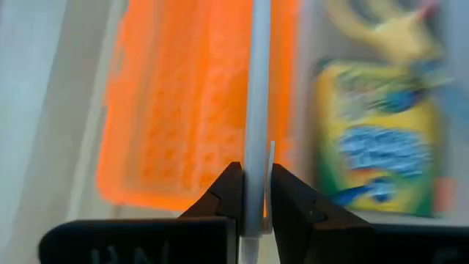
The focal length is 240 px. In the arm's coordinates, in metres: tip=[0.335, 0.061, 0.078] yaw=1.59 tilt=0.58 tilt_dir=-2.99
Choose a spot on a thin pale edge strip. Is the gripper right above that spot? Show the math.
Thin pale edge strip: at (270, 166)
Spot straight below the gripper: (258, 175)
Gap right in the image ≈ 0.005 m
Gap up in the image ≈ 0.003 m
Image right, in the arm's axes = (cos(yaw), sin(yaw)) = (cos(1.59), sin(1.59)) = (-0.019, 1.000)
Image up, in the arm's axes = (-sin(yaw), cos(yaw)) = (-1.000, -0.019)
Move = gap right × image right + gap up × image up = 0.005 × (-0.019, 1.000) + 0.003 × (-1.000, -0.019) = (-0.003, 0.005) m
Target = tip + move = (0.335, 0.061) + (-0.003, 0.005) = (0.332, 0.066) m
Length of the move = √((-0.003)² + 0.005²) = 0.006 m
Lined up (within 0.02 m)? 0.006 < 0.02, so yes
